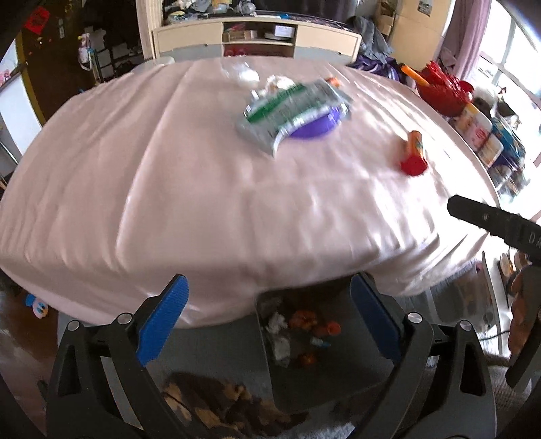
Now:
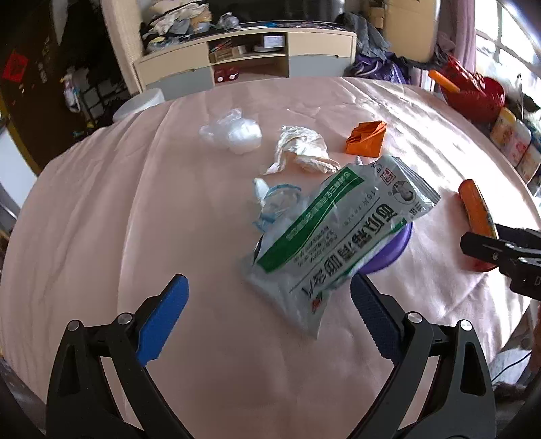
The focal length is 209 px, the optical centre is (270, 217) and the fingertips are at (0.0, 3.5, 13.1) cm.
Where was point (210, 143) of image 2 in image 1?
[226, 79]
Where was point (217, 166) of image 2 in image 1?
[228, 91]
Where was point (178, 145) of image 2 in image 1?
[202, 81]
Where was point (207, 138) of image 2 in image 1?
[225, 75]
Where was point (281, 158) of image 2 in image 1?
[268, 89]
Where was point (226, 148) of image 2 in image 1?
[235, 84]
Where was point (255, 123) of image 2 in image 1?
[256, 73]
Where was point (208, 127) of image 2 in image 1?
[227, 69]
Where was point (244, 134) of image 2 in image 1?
[248, 77]
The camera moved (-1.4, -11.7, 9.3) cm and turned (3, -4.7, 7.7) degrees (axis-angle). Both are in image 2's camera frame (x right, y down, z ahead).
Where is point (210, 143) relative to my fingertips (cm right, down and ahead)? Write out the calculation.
Same point in image 1: (226, 79)
Lens distortion: too large to triangulate
Depth by eye: about 21.8 cm
Right of the camera: about -6.8 cm
Down from the camera: about -8.3 cm
Offset = (right, down, depth) - fingertips = (-6.8, -8.3, 21.8) - (0.0, 3.5, 13.1) = (-6.8, -11.8, 8.7) cm
Is that point where the fingertips would close? no
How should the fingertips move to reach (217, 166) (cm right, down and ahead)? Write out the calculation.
Same point in image 1: (228, 91)
Lens distortion: too large to triangulate
Depth by eye: about 19.3 cm
Right of the camera: about -5.1 cm
Down from the camera: about -4.9 cm
Offset = (right, down, depth) - fingertips = (-5.1, -4.9, 19.3) - (0.0, 3.5, 13.1) = (-5.1, -8.4, 6.2) cm
Is that point where the fingertips would close? no
